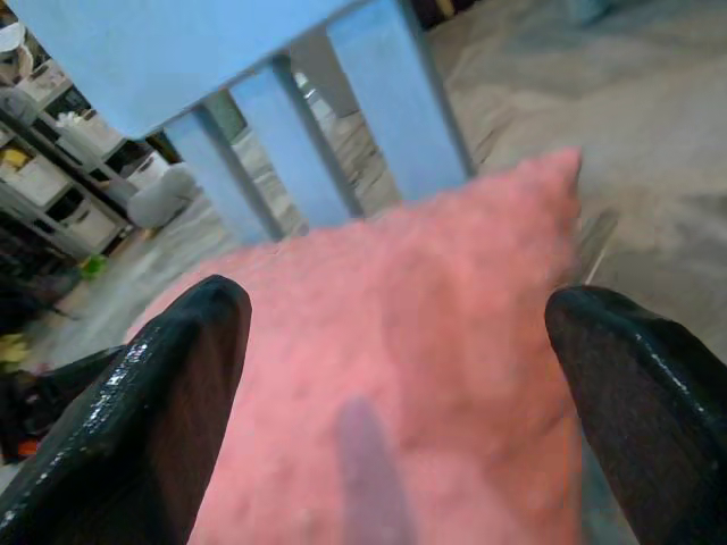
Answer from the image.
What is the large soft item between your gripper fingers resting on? The pink pillow is resting on a light blue chair.
Estimate the extra distance from the camera to the pillow near (x=422, y=342) compared with the spot at (x=192, y=320). 96 millimeters
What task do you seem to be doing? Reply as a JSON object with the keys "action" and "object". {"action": "grasping or placing", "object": "pillow"}
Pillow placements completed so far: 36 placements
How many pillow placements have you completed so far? You have been told that 36 placements are completed so far.
Straight-line distance, the spot at (x=211, y=414) to the pillow near (x=422, y=342)? 102 millimeters
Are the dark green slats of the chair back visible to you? The slats of the chair back are visible, but they are light blue rather than dark green.
